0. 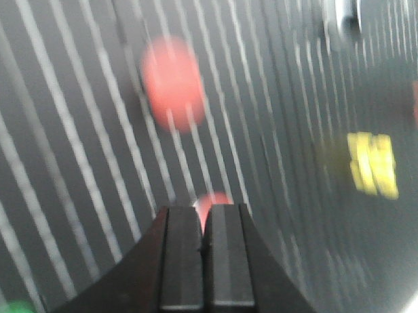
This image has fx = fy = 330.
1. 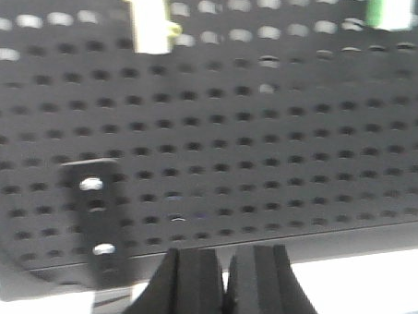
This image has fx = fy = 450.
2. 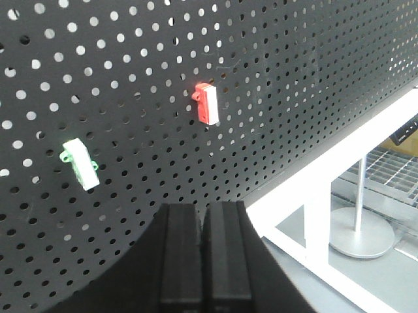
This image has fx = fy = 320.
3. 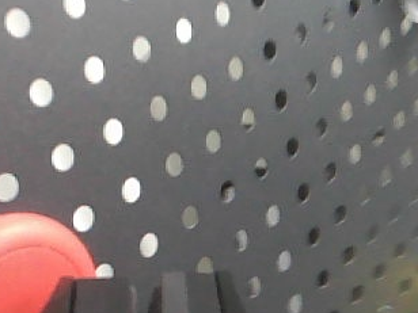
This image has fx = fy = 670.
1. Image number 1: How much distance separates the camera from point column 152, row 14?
23.9 cm
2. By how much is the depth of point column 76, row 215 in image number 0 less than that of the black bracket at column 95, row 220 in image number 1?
8.9 cm
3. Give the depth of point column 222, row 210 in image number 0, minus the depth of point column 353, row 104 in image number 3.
-12.7 cm
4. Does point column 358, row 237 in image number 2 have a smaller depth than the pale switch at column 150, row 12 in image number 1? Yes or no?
no
